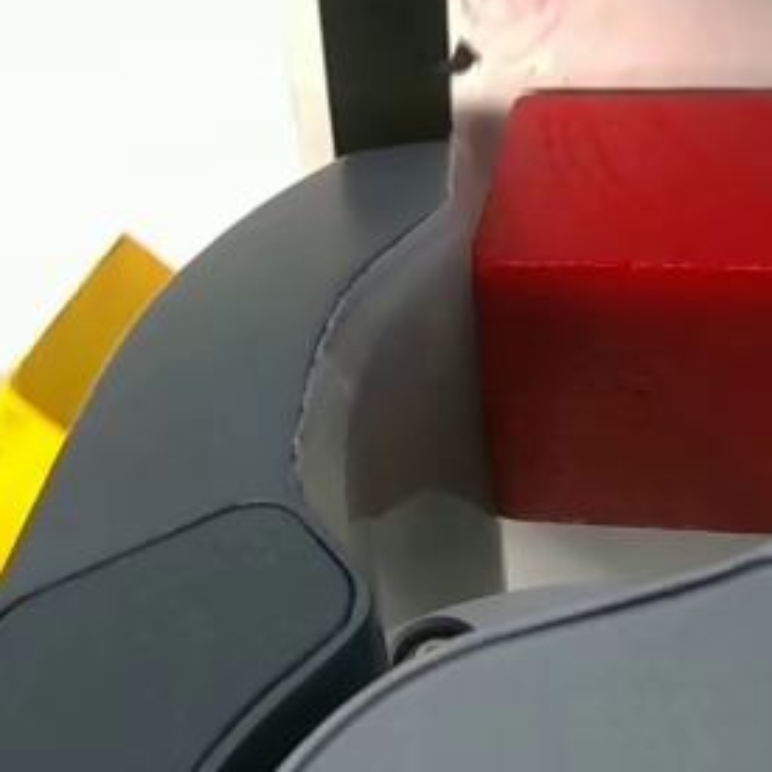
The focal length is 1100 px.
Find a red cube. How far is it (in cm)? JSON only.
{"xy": [661, 234], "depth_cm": 11.7}
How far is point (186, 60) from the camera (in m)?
0.159
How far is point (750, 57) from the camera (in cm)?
14.7
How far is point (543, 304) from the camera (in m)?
0.117
